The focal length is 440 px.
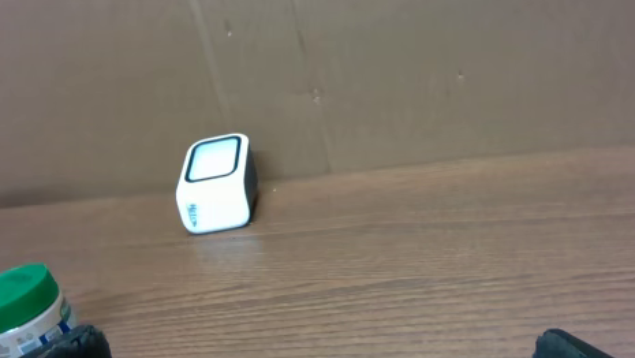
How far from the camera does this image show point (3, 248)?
67.1 cm

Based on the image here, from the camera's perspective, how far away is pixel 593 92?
534mm

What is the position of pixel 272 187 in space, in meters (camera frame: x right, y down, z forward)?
(-0.067, 0.014, 0.662)

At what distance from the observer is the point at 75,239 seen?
64.3 cm

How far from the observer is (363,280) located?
0.411 metres

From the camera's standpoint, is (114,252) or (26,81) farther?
(26,81)

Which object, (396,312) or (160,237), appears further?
(160,237)

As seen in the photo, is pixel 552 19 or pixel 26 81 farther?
pixel 26 81

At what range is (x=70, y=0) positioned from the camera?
64.7 cm

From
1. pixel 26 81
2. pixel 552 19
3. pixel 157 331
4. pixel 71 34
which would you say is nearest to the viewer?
pixel 157 331

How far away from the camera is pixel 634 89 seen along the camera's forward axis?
523 mm

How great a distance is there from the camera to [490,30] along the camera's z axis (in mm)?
532

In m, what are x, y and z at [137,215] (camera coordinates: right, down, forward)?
(-0.273, 0.055, 0.673)

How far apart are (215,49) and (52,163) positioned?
40.6cm

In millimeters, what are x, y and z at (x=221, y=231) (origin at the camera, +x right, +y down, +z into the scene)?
(-121, 67, 565)

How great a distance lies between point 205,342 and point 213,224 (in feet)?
0.663

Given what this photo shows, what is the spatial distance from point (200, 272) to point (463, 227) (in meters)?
0.287

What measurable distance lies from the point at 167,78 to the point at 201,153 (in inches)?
5.77

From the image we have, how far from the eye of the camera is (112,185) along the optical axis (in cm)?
78.5

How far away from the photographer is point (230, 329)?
0.389 meters

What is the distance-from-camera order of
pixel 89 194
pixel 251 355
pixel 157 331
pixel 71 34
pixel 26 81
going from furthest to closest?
pixel 89 194 → pixel 26 81 → pixel 71 34 → pixel 157 331 → pixel 251 355

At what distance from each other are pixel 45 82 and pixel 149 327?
1.674 feet

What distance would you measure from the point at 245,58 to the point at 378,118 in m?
0.204
